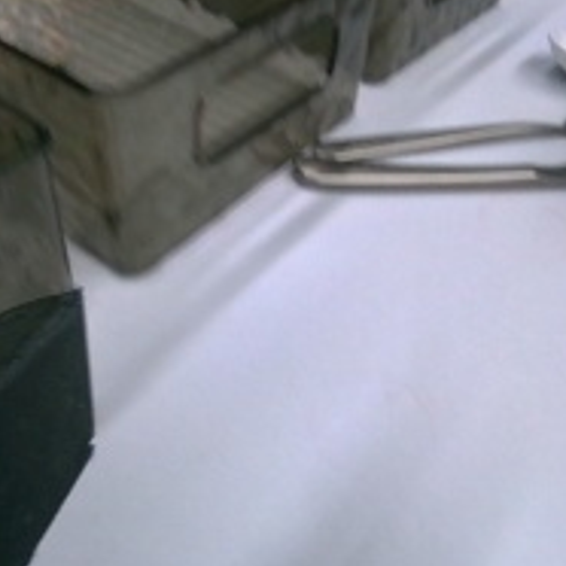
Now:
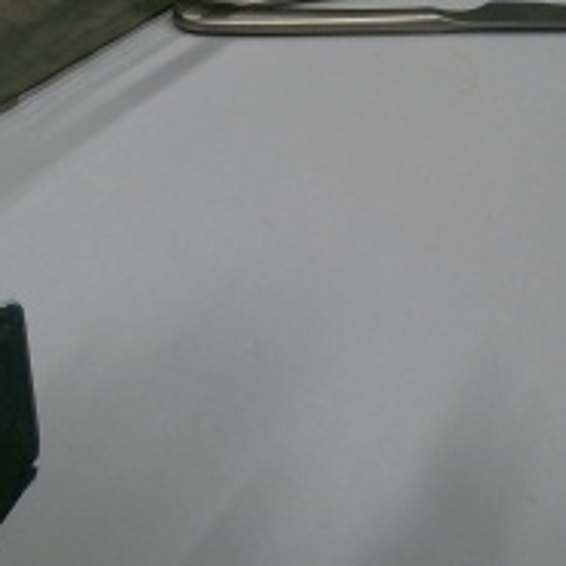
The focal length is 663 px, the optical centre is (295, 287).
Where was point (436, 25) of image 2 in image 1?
[533, 182]
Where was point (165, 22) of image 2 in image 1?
[286, 176]
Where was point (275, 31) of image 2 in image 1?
[385, 187]
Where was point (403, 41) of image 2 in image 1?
[502, 197]
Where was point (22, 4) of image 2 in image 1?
[177, 185]
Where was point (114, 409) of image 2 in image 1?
out of view
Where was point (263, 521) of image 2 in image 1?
out of view
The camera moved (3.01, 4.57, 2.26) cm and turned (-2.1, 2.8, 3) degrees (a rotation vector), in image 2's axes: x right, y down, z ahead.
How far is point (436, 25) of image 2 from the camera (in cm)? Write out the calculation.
Match in image 1: (533, 182)
Lens distortion: small
With the camera's turn undone = (533, 182) rotated by (2.1, -2.8, -3) degrees = (492, 147)
Parallax in y = 147 − 25 = 122 px
Pixels from centre = 147 − 287 = -140 px
Depth = (focal length × move down − pixels from centre × move ahead) ÷ parallax = (663 × 4.57 − (-140) × 2.26) ÷ 122 = (3029.91 − (-316.4)) ÷ 122 = 3346.31 ÷ 122 = 27.4 cm
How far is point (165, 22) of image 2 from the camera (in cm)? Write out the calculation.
Match in image 1: (286, 176)
Lens distortion: small
With the camera's turn undone = (286, 176) rotated by (2.1, -2.8, -3) degrees = (247, 152)
Parallax in y = 152 − 22 = 130 px
Pixels from centre = 152 − 287 = -135 px
Depth = (focal length × move down − pixels from centre × move ahead) ÷ parallax = (663 × 4.57 − (-135) × 2.26) ÷ 130 = (3029.91 − (-305.1)) ÷ 130 = 3335.01 ÷ 130 = 25.7 cm
